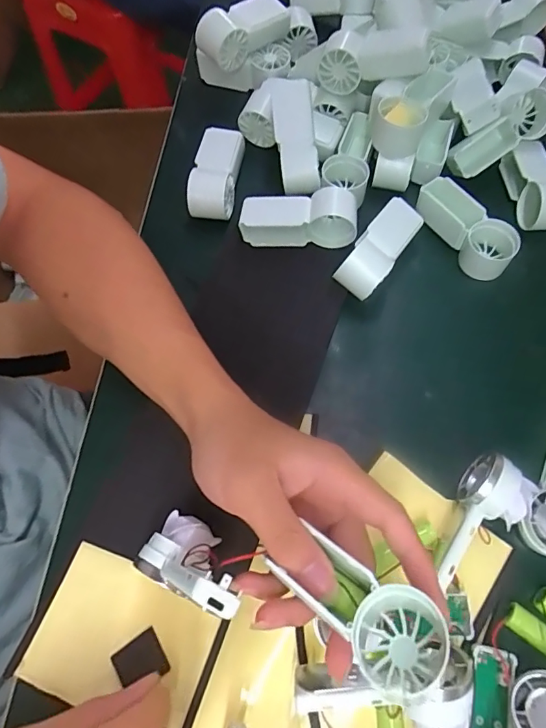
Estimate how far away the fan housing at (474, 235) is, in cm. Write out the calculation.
Opposite edges: (420, 188), (513, 259)
Physical size ≈ 9.9 cm
Apparent size = √((513 − 420)² + (259 − 188)²) = 117 px
Focal length ≈ 450 px
Depth = focal length × physical size / apparent size = 450 × 9.9 / 117 = 38.1 cm
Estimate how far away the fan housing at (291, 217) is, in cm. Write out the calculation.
Opposite edges: (239, 217), (357, 217)
Physical size ≈ 9.8 cm
Apparent size = 357 − 239 = 118 px
Depth = focal length × physical size / apparent size = 450 × 9.8 / 118 = 37.4 cm
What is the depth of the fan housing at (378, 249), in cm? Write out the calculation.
Opposite edges: (410, 206), (348, 291)
Physical size ≈ 8.6 cm
Apparent size = √((410 − 348)² + (291 − 206)²) = 105 px
Depth = focal length × physical size / apparent size = 450 × 8.6 / 105 = 36.9 cm
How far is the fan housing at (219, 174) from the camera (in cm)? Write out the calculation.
Opposite edges: (224, 128), (207, 219)
Physical size ≈ 8.3 cm
Apparent size = √((224 − 207)² + (219 − 128)²) = 93 px
Depth = focal length × physical size / apparent size = 450 × 8.3 / 93 = 40.2 cm
